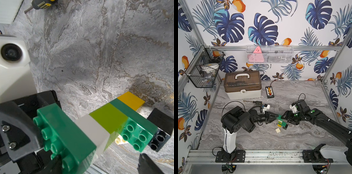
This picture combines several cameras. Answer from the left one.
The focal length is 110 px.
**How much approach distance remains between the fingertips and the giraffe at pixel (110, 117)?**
Estimated 3.9 centimetres.

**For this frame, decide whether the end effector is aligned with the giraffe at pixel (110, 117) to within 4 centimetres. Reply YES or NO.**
YES.

